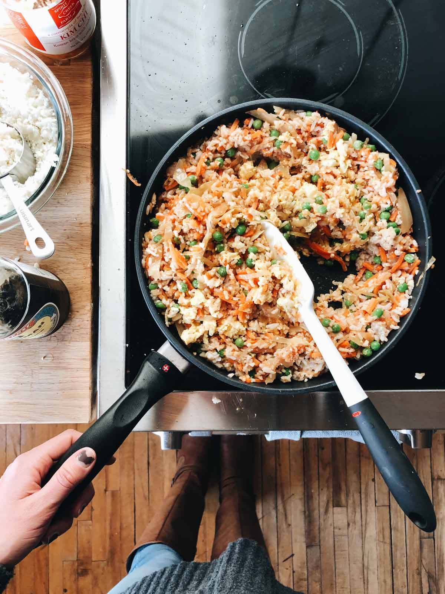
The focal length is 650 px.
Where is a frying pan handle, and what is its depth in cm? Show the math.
Position in the image: (122, 416)
Opposite edges: (63, 505), (170, 362)
Size in the image = sqrt((170 - 63)**2 + (505 - 362)**2) = 179 px
Actual size ~ 17.6 cm
Depth = focal length * actual size / size in the image = 650 * 17.6 / 179 = 63.9 cm
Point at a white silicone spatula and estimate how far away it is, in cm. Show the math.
Position in the image: (358, 399)
Opposite edges: (263, 221), (427, 530)
Size in the image = sqrt((427 - 263)**2 + (530 - 221)**2) = 350 px
Actual size ~ 32.5 cm
Depth = focal length * actual size / size in the image = 650 * 32.5 / 350 = 60.4 cm
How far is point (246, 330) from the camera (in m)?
0.686
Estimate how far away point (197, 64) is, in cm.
73.9
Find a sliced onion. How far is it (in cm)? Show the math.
Position in the image: (405, 211)
Opposite edges: (401, 188), (407, 232)
Size in the image = sqrt((407 - 401)**2 + (232 - 188)**2) = 44 px
Actual size ~ 4.8 cm
Depth = focal length * actual size / size in the image = 650 * 4.8 / 44 = 70.9 cm
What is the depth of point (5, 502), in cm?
67.4
